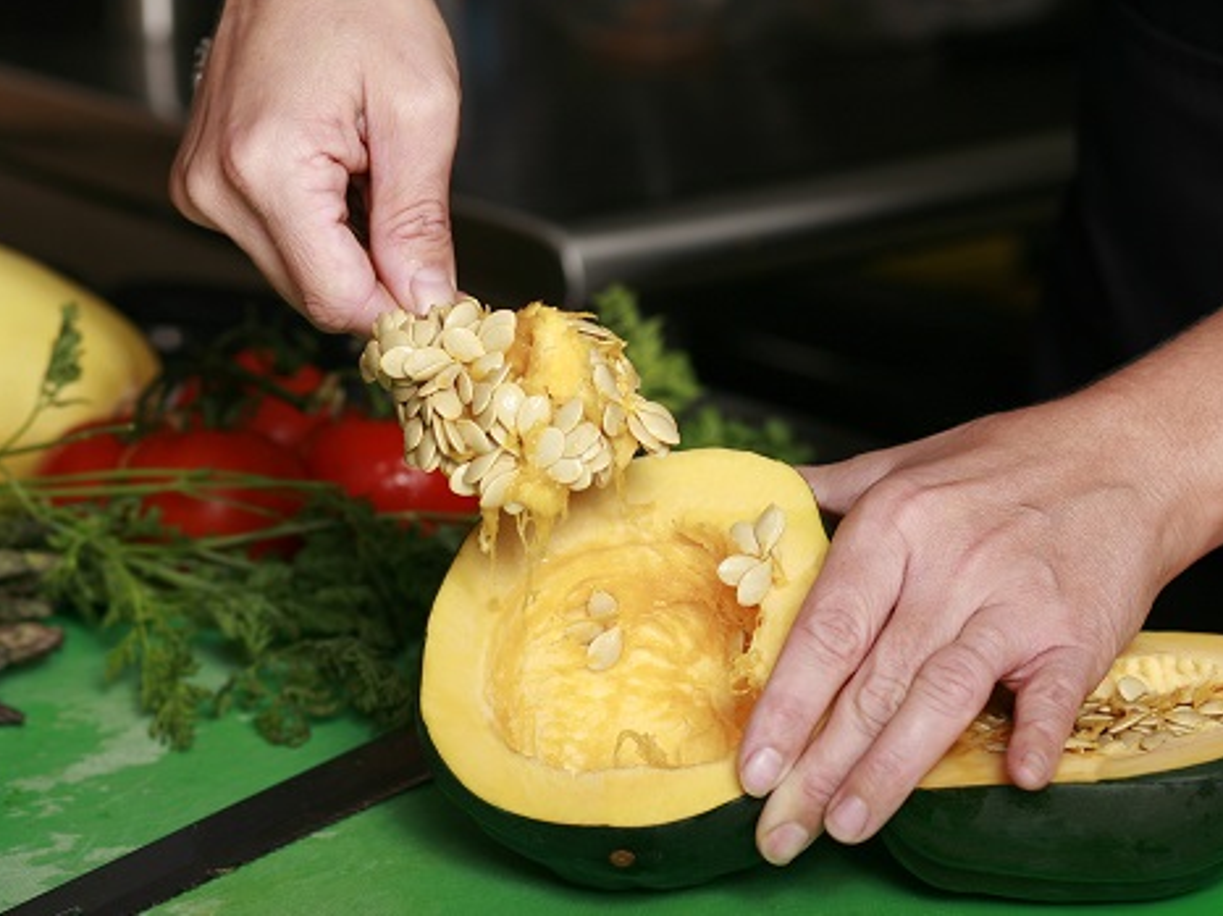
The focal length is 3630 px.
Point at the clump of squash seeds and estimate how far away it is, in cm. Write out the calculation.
Position in the image: (515, 405)
Edges: (363, 355), (673, 447)
Size in pixels = sqrt((673 - 363)^2 + (447 - 355)^2) = 323 px
True size: about 9.8 cm
Distance from the camera = focal length * true size / size in pixels = 3630 * 9.8 / 323 = 110.1 cm
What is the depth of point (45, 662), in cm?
127.8
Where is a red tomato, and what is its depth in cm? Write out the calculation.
Position in the image: (221, 502)
Edges: (129, 447), (297, 510)
Size in pixels = sqrt((297 - 129)^2 + (510 - 447)^2) = 179 px
True size: about 6.6 cm
Distance from the camera = focal length * true size / size in pixels = 3630 * 6.6 / 179 = 133.8 cm
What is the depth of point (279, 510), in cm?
133.1
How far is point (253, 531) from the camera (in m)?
1.326
